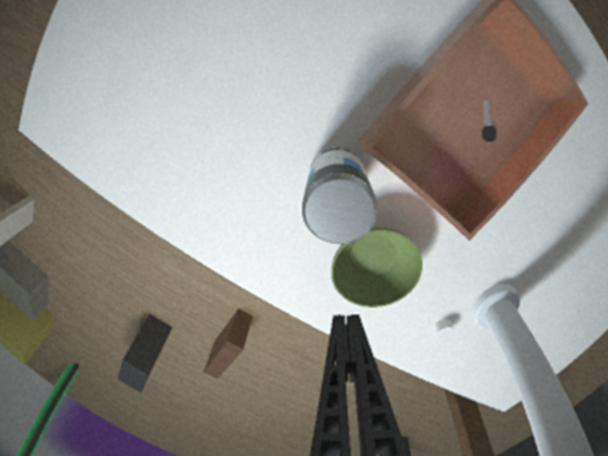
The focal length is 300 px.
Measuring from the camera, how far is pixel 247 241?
415mm

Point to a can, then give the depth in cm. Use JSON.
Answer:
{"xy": [338, 198], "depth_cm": 24.9}

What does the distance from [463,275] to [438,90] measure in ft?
0.904

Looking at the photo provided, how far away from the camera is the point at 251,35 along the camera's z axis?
0.296 metres

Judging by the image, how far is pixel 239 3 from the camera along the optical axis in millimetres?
279

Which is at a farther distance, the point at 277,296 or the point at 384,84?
the point at 277,296

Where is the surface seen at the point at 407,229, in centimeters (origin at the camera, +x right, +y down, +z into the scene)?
(13.8, 0.1, 38.9)

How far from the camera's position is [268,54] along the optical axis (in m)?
0.306

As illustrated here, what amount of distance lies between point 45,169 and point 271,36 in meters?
1.934

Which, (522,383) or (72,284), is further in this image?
(72,284)

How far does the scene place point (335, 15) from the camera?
28.0cm

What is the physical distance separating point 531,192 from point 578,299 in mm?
317

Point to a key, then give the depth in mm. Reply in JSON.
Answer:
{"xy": [489, 127], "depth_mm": 311}

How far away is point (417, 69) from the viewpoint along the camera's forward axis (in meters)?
0.299

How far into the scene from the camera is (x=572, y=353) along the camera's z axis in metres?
0.498

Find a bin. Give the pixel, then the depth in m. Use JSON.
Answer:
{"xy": [457, 120], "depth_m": 0.316}

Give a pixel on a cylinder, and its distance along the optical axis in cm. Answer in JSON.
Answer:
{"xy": [444, 329], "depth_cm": 43.9}

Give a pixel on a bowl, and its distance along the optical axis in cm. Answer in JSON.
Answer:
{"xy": [377, 268], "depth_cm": 41.5}

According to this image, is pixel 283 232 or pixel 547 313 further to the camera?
pixel 547 313

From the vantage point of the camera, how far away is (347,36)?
29.0 centimetres

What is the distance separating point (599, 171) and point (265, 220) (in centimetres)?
53.3

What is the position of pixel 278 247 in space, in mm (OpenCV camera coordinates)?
(-35, 27, 416)
